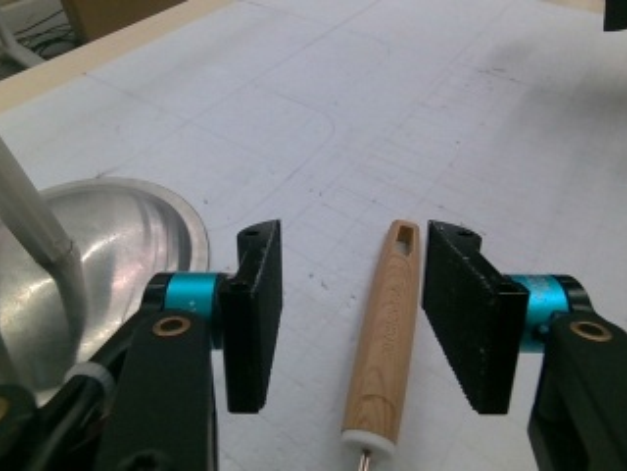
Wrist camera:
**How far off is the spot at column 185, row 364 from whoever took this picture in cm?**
6.0 cm, roughly.

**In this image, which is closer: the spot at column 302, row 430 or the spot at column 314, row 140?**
Should be the spot at column 302, row 430.

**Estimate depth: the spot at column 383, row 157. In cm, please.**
Its depth is about 29.2 cm.

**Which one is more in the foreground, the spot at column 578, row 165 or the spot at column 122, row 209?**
The spot at column 122, row 209, by the look of it.

